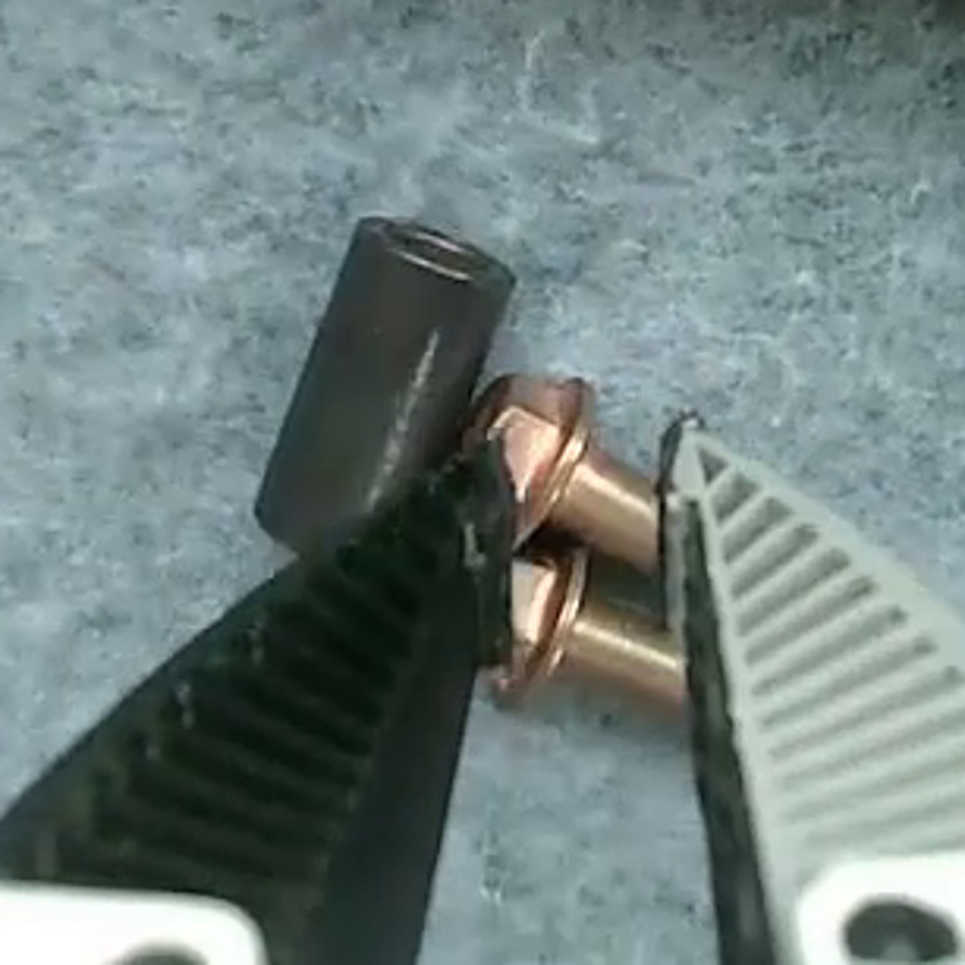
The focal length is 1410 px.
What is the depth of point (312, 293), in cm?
15.8
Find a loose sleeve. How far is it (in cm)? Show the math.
Position in the image: (385, 381)
Endpoints: (301, 365), (460, 426)
Size in the image = sqrt((460 - 301)^2 + (426 - 365)^2) = 170 px
Physical size ≈ 1.8 cm
Distance = focal length * physical size / size in the image = 1410 * 1.8 / 170 = 14.9 cm
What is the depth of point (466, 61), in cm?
15.4
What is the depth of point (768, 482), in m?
0.124
